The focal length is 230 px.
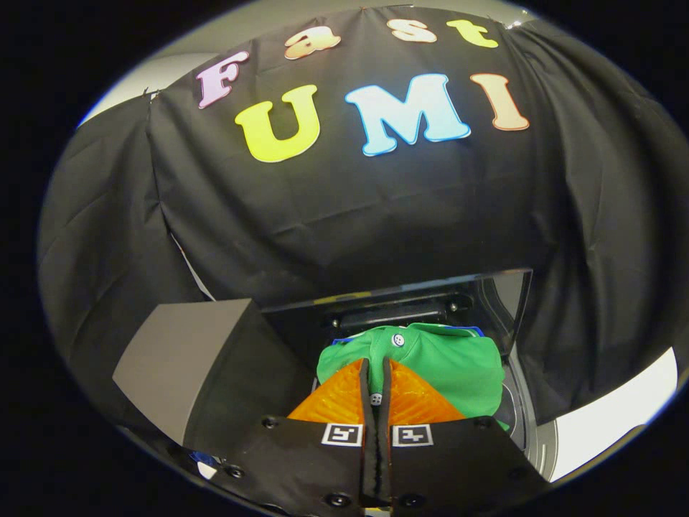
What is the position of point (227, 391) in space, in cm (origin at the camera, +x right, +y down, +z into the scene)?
(-18.1, 21.4, 25.8)

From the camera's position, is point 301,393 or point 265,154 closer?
point 301,393

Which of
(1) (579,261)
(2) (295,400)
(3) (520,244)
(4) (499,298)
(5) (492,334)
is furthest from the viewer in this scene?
(3) (520,244)

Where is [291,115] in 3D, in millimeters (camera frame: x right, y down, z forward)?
(-211, -573, 670)

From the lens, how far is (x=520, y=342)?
886 mm

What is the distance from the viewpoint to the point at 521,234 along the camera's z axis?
0.726 meters

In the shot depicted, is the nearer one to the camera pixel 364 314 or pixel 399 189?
pixel 364 314

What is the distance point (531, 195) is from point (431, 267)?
522mm

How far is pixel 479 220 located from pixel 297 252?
0.688 meters

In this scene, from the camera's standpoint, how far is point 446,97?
20.55 inches

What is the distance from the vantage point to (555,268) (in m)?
0.719

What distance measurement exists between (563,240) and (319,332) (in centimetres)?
98.8

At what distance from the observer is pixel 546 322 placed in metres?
0.732

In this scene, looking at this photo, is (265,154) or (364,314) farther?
(265,154)

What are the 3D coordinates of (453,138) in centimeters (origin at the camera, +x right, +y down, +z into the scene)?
(32.5, -44.6, 59.3)

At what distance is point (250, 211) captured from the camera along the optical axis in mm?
839

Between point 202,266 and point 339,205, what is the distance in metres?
0.675

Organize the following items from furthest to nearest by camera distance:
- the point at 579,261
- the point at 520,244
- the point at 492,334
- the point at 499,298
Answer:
the point at 520,244, the point at 579,261, the point at 492,334, the point at 499,298

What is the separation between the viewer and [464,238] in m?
0.758

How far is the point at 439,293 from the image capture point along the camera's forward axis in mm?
259

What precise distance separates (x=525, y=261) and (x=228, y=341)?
1.071 meters

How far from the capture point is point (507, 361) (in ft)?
1.000

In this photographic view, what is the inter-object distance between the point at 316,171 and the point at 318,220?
0.661ft
